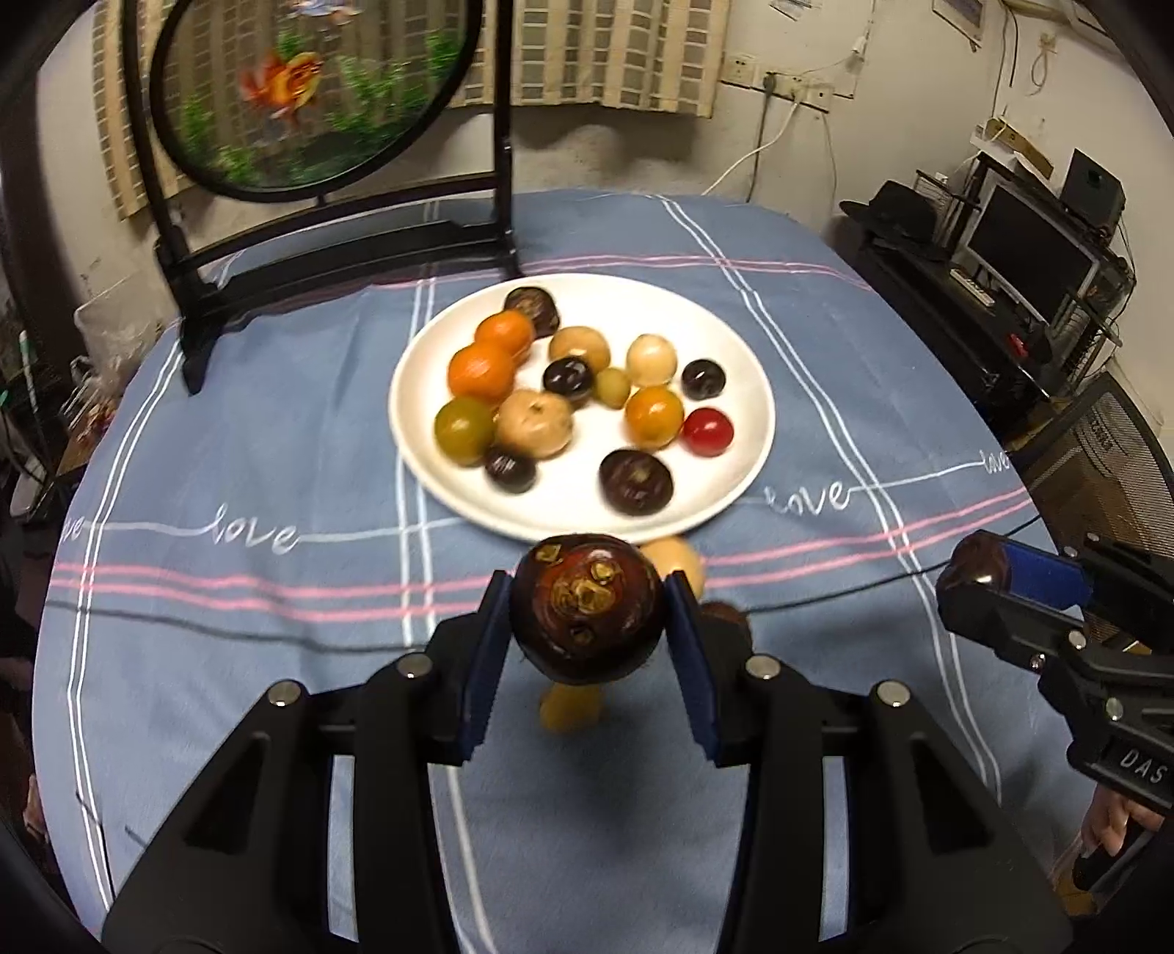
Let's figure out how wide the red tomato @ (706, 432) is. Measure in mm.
The red tomato @ (706, 432) is roughly 31 millimetres across.
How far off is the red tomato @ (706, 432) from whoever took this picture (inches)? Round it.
The red tomato @ (706, 432) sits 11 inches from the camera.
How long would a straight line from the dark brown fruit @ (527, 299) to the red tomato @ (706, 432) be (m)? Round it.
Taking depth into account, the dark brown fruit @ (527, 299) and the red tomato @ (706, 432) are 0.18 metres apart.
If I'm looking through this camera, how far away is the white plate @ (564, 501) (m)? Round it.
The camera is separated from the white plate @ (564, 501) by 0.26 metres.
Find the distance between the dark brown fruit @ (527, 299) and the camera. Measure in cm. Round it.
The distance from the camera to the dark brown fruit @ (527, 299) is 34 centimetres.
